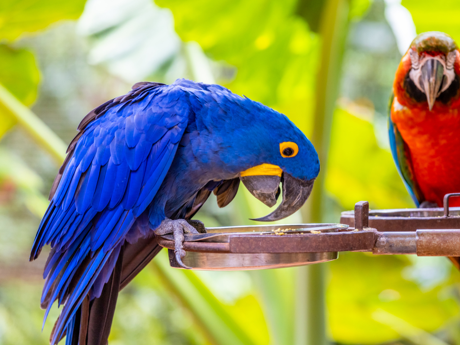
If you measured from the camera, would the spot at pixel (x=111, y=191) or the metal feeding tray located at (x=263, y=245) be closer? metal feeding tray located at (x=263, y=245)
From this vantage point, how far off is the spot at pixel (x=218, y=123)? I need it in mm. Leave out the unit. 1095
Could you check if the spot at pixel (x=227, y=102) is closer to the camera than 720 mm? no
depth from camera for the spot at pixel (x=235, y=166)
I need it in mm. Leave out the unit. 1089
